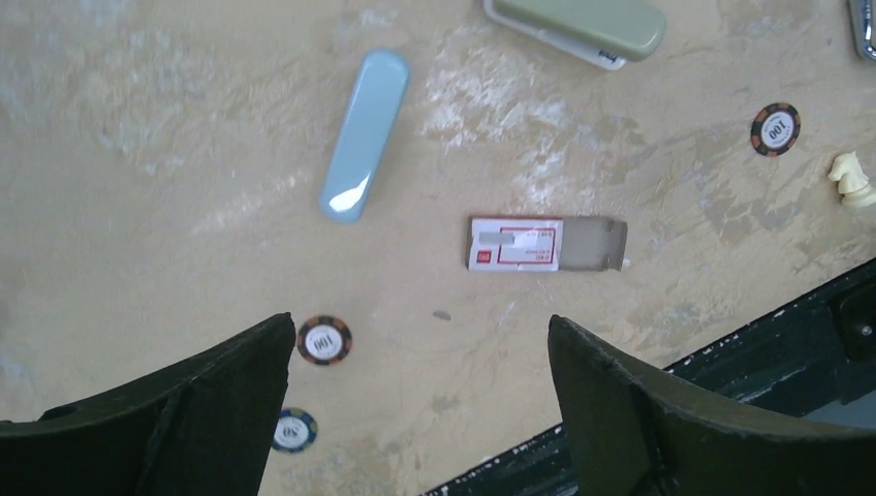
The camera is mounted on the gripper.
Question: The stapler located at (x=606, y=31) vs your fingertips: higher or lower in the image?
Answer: Higher.

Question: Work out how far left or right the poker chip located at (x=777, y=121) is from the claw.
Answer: Right by 261 mm.

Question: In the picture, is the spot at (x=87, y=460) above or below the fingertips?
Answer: Below.

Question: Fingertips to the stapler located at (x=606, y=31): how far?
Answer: ~211 mm.

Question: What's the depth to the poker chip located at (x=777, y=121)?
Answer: ~333 mm.

